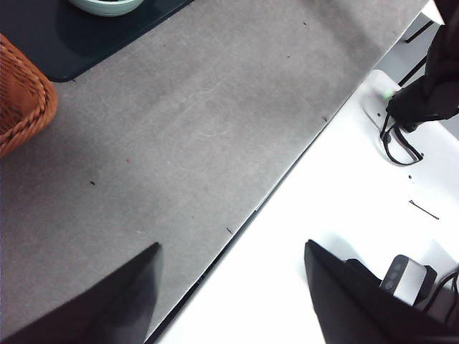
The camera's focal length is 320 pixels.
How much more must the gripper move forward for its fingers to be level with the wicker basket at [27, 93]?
20.8 centimeters
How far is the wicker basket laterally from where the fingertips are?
Left 19.5 centimeters
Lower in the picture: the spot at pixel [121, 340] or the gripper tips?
The spot at pixel [121, 340]
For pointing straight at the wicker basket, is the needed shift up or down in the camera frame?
Up
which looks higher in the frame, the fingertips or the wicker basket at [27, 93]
The wicker basket at [27, 93]
